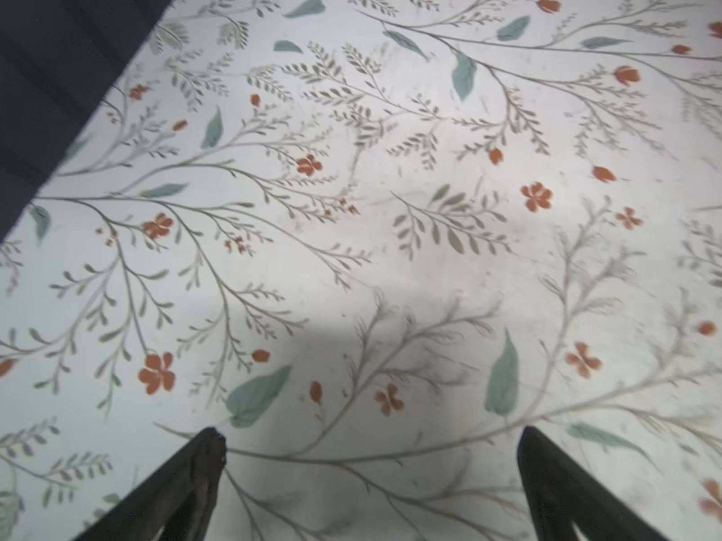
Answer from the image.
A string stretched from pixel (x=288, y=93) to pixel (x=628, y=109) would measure 20.8 centimeters.
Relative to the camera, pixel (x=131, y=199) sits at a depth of 18.2 centimeters.
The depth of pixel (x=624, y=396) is 12.7 centimeters.
